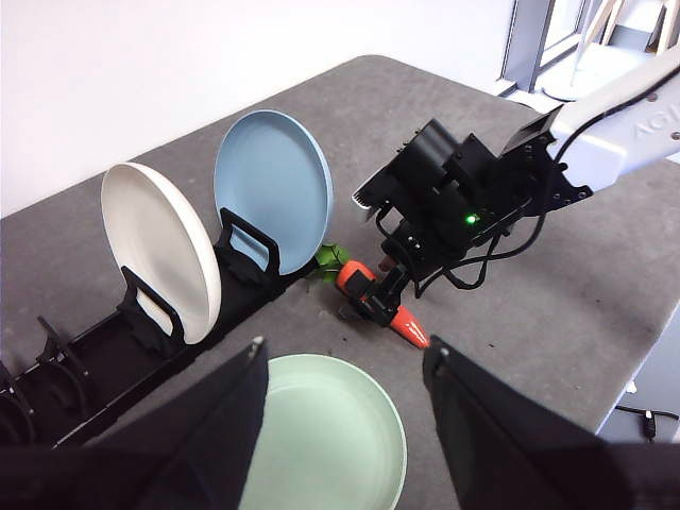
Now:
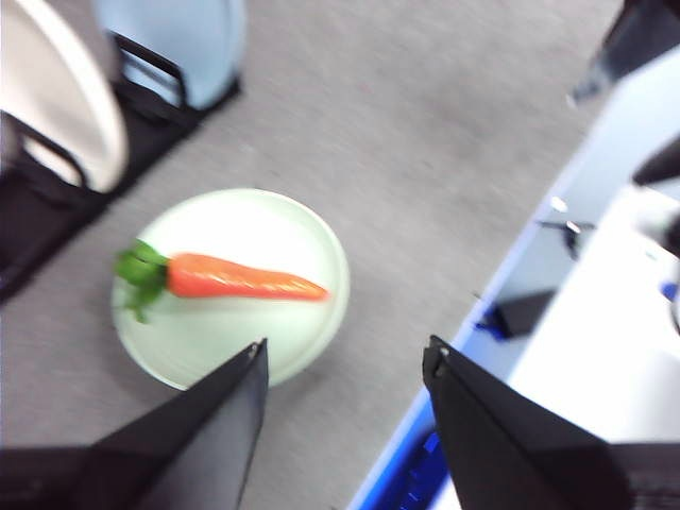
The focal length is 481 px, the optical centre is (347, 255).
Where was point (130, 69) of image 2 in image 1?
[234, 238]
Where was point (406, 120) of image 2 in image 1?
[473, 301]
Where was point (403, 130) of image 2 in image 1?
[469, 310]
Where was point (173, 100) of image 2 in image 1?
[264, 267]
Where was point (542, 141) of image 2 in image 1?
[610, 336]
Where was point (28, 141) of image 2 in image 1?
[139, 293]
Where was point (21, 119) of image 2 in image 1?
[141, 277]
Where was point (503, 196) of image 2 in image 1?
[570, 388]
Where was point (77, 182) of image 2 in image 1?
[172, 333]
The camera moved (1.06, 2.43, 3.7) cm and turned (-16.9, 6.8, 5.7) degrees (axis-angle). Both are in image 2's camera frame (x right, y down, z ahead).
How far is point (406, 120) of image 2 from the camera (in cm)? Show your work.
Match in image 1: (473, 301)
Lens distortion: small
Without the rotation = (473, 301) rotated by (16.9, -6.8, -5.7) degrees = (412, 148)
Disparity in y = 148 - 120 = 28 px
Pixels from centre = 148 - 255 = -107 px
Depth = (focal length * move down - pixels from centre * move ahead) / disparity = (481 * 2.43 - (-107) * 3.7) / 28 = (1168.83 - (-395.9)) / 28 = 1564.73 / 28 = 55.9 cm
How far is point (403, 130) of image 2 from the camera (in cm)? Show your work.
Match in image 1: (469, 310)
Lens distortion: small
Without the rotation = (469, 310) rotated by (16.9, -6.8, -5.7) degrees = (408, 158)
Disparity in y = 158 - 130 = 28 px
Pixels from centre = 158 - 255 = -97 px
Depth = (focal length * move down - pixels from centre * move ahead) / disparity = (481 * 2.43 - (-97) * 3.7) / 28 = (1168.83 - (-358.9)) / 28 = 1527.73 / 28 = 54.6 cm
